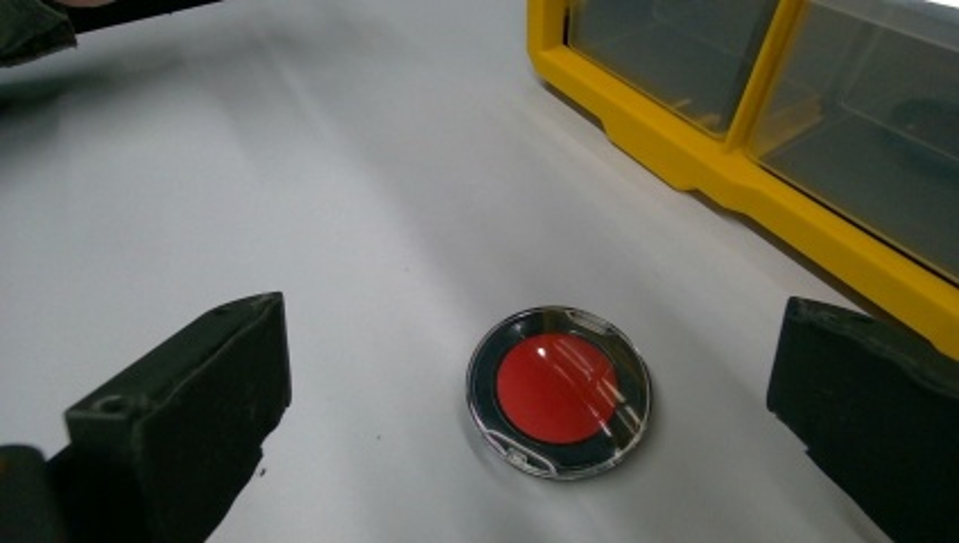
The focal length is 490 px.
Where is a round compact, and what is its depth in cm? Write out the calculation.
Position in the image: (557, 381)
Edge pixels: (469, 393), (650, 393)
Apparent size = 650 − 469 = 181 px
Real size ≈ 6.0 cm
Depth = focal length × real size ÷ apparent size = 490 × 6.0 ÷ 181 = 16.2 cm
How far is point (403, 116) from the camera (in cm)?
28.8
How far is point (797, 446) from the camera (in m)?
0.15
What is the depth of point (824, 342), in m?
0.07
